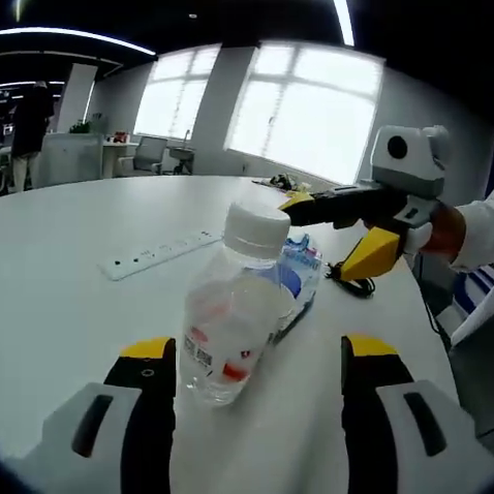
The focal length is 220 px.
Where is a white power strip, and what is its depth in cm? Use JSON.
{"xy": [118, 267], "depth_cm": 28.7}
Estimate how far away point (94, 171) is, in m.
1.041
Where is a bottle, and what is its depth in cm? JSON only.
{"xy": [233, 302], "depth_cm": 10.4}
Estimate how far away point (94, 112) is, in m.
4.001
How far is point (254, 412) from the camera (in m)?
0.159
